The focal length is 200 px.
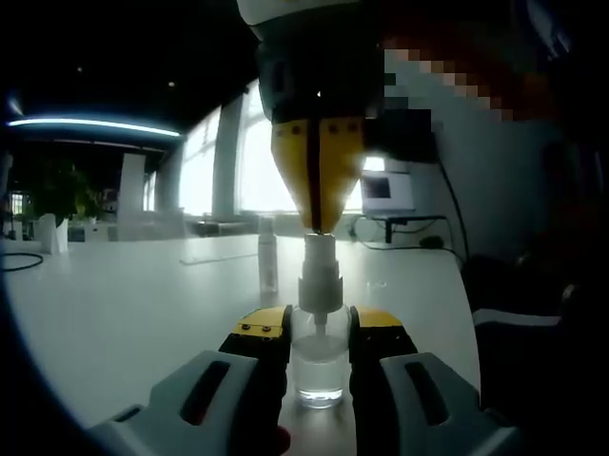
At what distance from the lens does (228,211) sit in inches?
96.08

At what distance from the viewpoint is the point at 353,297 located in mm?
274

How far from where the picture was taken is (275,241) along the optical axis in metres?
0.30

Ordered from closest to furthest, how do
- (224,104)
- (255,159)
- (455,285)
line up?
(455,285)
(255,159)
(224,104)

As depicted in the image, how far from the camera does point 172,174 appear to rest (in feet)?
12.68

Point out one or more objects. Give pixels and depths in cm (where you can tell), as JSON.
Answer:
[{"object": "small clear plastic pump bottle", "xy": [319, 366]}, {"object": "slim translucent cylinder", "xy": [268, 256], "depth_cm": 29.5}, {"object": "white table", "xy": [124, 304]}]

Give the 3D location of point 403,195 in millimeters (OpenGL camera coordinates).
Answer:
(536, 142, -1055)

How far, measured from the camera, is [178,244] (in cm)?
78.7

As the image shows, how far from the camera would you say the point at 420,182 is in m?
1.10

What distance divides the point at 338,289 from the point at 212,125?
11.966ft

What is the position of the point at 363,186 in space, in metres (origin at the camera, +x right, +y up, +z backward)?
(0.287, 0.177, -1.032)

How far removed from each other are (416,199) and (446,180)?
0.23 metres

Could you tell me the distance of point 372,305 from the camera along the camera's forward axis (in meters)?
0.24

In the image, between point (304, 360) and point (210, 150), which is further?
point (210, 150)

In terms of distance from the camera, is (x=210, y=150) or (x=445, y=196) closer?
(x=445, y=196)

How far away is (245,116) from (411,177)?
88.53 inches

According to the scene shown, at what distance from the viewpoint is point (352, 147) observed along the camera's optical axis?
0.290 ft
